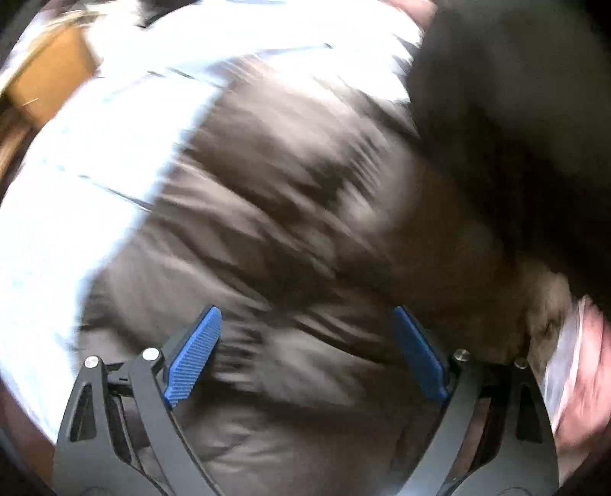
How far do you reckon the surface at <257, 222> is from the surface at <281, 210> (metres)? 0.020 m
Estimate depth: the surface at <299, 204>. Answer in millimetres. 183 mm
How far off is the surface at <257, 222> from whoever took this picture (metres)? 0.175 m
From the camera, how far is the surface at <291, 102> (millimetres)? 199 mm
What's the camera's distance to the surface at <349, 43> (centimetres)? 30.3 cm
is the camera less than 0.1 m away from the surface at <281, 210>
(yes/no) no
